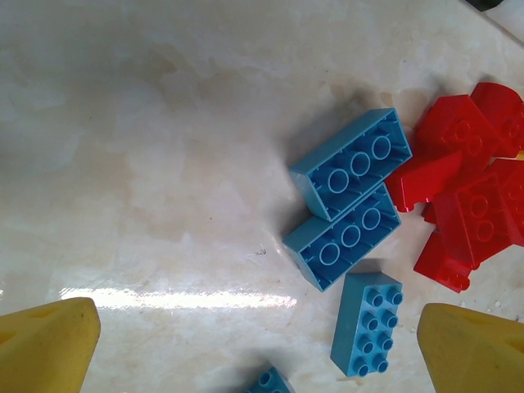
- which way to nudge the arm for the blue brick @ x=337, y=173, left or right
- Right
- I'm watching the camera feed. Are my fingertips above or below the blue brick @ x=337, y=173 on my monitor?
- Below
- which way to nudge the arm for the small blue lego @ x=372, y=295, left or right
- Right
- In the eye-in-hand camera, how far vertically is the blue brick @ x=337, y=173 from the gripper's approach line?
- Up 9 millimeters
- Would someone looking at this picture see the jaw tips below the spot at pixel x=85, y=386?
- No
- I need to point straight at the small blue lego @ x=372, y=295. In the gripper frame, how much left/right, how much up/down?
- Right 69 millimeters, then down 67 millimeters
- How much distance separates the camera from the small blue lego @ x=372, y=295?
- 196 millimeters
